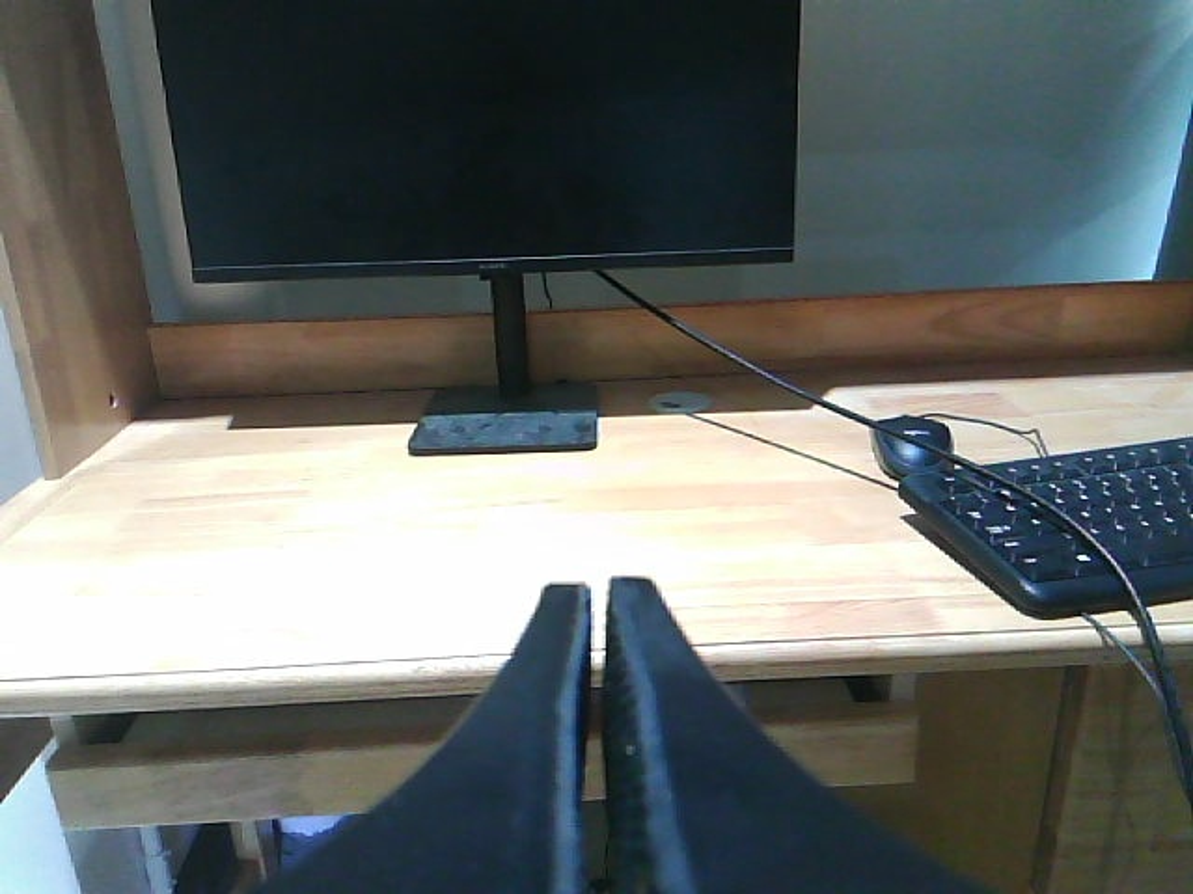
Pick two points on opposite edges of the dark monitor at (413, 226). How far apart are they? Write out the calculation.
Physical size: about 52.7 cm
Opposite edges: (187, 226), (793, 226)
Size in pixels = 793 - 187 = 606 px
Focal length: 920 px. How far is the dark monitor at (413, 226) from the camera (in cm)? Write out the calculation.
Distance from the camera = focal length * physical size / size in pixels = 920 * 52.7 / 606 = 80.0 cm
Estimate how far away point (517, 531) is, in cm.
67.8
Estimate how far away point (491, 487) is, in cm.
75.3
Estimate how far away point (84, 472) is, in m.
0.81
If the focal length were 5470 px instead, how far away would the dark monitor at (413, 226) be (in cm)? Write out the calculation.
Distance from the camera = focal length * physical size / size in pixels = 5470 * 52.7 / 606 = 475.7 cm
